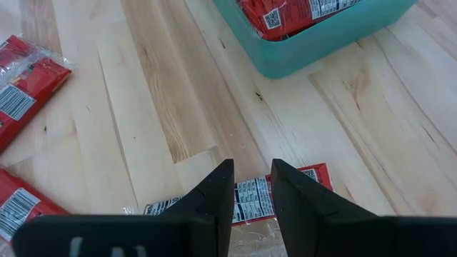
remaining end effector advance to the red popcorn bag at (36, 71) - 6.8 inches
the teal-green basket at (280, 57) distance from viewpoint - 7.6 inches
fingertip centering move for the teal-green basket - right 1.1 inches; up 1.8 inches
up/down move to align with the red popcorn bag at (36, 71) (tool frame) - up 1.1 inches
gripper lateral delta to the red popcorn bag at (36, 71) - left 9.2 inches
